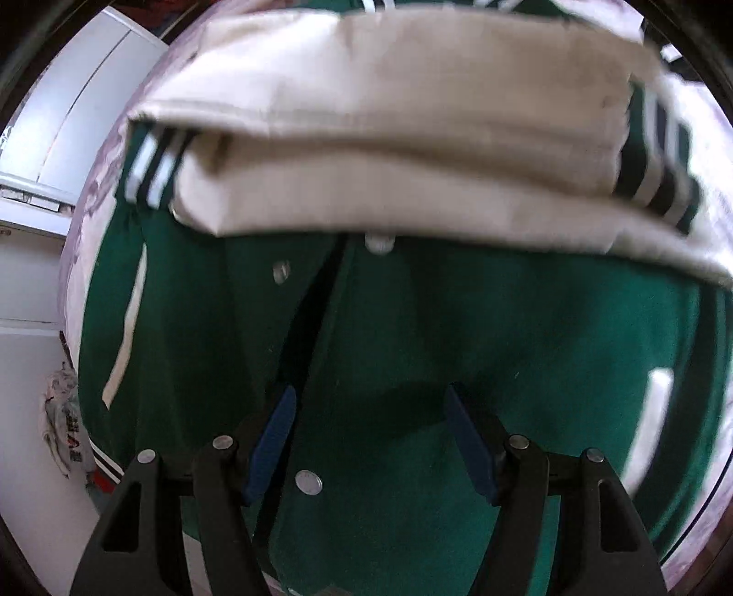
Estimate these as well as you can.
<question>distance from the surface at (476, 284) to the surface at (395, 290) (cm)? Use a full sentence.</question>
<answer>The actual distance between the surface at (476, 284) and the surface at (395, 290) is close to 3.8 centimetres.</answer>
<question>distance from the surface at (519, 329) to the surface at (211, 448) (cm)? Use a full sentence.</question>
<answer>The actual distance between the surface at (519, 329) and the surface at (211, 448) is close to 12.9 centimetres.</answer>
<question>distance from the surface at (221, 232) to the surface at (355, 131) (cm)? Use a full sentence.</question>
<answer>The actual distance between the surface at (221, 232) and the surface at (355, 131) is close to 9.8 centimetres.</answer>
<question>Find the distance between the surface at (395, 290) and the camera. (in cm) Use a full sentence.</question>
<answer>The camera is separated from the surface at (395, 290) by 12.8 centimetres.</answer>
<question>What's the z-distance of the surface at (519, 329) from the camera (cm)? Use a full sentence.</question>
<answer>The range from the camera to the surface at (519, 329) is 11.3 centimetres.</answer>
